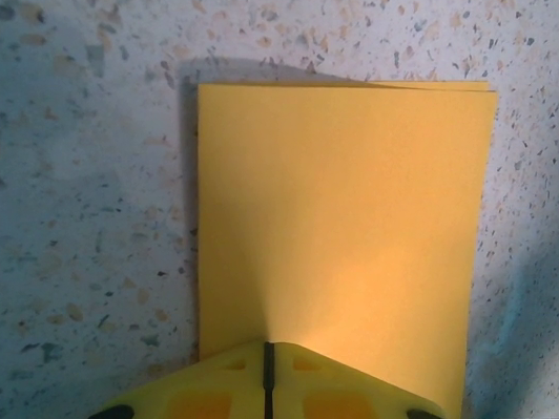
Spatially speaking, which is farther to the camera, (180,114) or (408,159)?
(408,159)

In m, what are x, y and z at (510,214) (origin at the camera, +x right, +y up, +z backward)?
(0.081, -0.002, -0.147)

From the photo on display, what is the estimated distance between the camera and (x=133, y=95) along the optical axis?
0.207ft

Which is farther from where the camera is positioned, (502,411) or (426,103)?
(502,411)

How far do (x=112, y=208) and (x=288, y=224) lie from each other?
0.04 metres

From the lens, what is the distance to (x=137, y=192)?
2.65 inches

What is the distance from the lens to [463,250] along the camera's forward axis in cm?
13.1

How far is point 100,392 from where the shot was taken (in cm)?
7.2

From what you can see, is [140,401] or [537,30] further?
[537,30]

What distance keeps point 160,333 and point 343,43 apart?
68 millimetres

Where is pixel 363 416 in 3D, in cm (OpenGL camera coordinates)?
(1.4, -3.5, -6.8)

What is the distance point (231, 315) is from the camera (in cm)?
8.4

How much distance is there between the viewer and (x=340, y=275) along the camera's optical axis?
100 mm

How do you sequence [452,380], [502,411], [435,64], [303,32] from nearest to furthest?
[303,32]
[435,64]
[452,380]
[502,411]

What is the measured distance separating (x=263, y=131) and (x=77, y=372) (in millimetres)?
54

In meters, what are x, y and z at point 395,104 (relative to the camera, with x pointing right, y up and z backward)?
(0.027, 0.025, -0.097)

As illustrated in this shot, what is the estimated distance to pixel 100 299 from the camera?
0.07 m

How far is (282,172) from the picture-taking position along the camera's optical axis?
0.270ft

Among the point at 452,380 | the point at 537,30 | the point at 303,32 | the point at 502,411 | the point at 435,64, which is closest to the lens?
the point at 303,32

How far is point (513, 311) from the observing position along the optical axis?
17.1 cm

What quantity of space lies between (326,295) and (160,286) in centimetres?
4.2

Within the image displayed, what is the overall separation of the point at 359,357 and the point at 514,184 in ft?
0.27

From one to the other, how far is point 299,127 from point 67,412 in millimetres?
67
